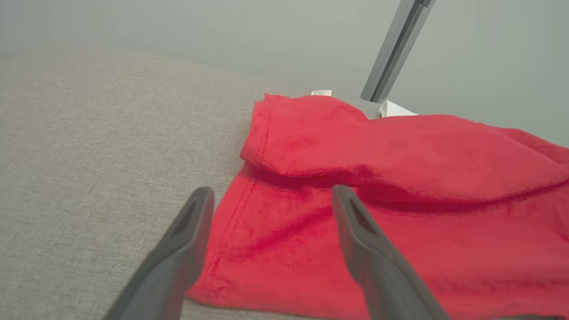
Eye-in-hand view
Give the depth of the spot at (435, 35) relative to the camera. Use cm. 69.3 centimeters
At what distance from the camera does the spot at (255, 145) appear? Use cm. 22.8 centimeters
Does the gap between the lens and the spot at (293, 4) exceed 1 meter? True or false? false
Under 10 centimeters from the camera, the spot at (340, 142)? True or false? false
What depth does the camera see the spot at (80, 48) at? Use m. 0.406 meters
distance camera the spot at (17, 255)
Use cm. 16.6 centimeters
